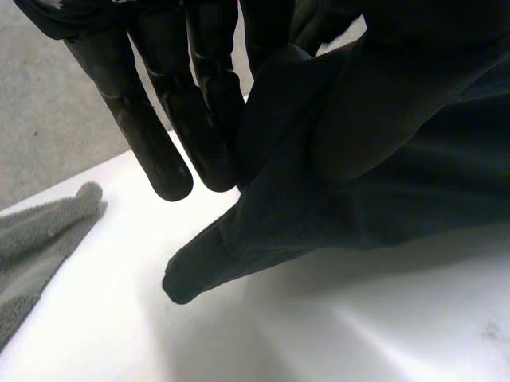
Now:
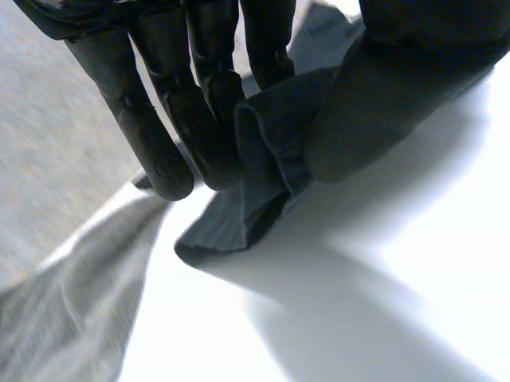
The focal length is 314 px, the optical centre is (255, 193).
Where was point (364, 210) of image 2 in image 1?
[307, 286]
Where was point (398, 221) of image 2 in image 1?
[339, 311]
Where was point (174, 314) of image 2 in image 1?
[52, 355]
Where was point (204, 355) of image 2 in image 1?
out of view
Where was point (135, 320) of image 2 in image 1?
[2, 350]
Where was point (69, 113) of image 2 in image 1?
[30, 86]
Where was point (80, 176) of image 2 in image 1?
[20, 155]
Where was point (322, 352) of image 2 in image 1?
out of view
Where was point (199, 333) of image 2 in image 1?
out of view
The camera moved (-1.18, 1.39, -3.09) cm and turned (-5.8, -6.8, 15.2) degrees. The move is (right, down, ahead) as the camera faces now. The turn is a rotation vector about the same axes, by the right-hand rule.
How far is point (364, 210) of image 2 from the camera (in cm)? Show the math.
Same point in image 1: (307, 286)
Lens distortion: small
Corrected for the turn = (307, 286) rotated by (5.8, 6.8, -15.2) degrees = (363, 233)
Disparity in y = 233 - 210 = 23 px
Pixels from centre = 233 - 193 = 40 px
Depth = (focal length × move down - pixels from centre × move ahead) / disparity = (314 × 1.39 - 40 × (-3.09)) / 23 = (436.46 - (-123.6)) / 23 = 560.06 / 23 = 24.4 cm
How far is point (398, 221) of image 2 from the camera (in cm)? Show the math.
Same point in image 1: (339, 311)
Lens distortion: small
Corrected for the turn = (339, 311) rotated by (5.8, 6.8, -15.2) degrees = (402, 250)
Disparity in y = 250 - 221 = 29 px
Pixels from centre = 250 - 193 = 57 px
Depth = (focal length × move down - pixels from centre × move ahead) / disparity = (314 × 1.39 - 57 × (-3.09)) / 29 = (436.46 - (-176.13)) / 29 = 612.59 / 29 = 21.1 cm
